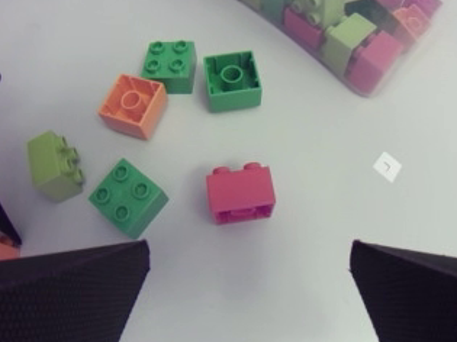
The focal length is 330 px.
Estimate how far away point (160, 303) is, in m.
0.165
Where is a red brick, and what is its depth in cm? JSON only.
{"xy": [241, 192], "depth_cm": 15.8}
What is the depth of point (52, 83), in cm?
21.8
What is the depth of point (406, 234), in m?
0.183
